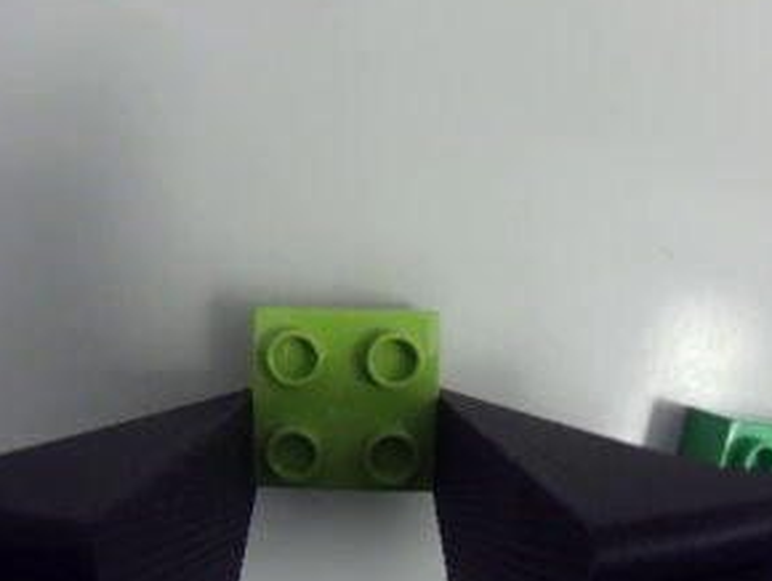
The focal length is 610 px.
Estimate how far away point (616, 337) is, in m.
0.12
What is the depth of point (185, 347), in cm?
12.1
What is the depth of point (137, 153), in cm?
12.6
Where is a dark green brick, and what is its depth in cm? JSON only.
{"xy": [757, 438], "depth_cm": 9.1}
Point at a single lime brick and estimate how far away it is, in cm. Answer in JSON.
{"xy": [347, 387], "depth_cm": 10.2}
